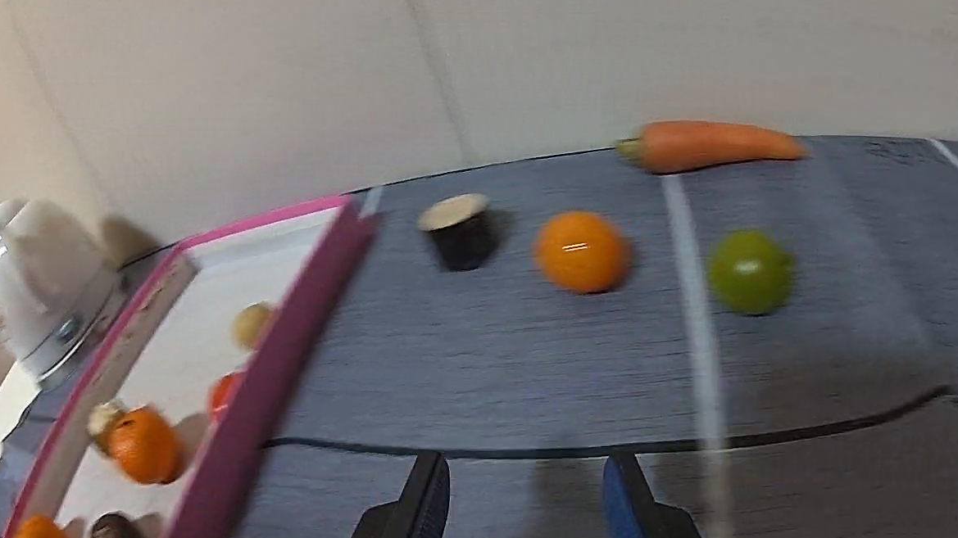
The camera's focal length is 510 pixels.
<question>Edge to edge, how wide is the dark cut cylinder @ x=460, y=225 in inches? Digits only.</question>
<answer>1.3</answer>
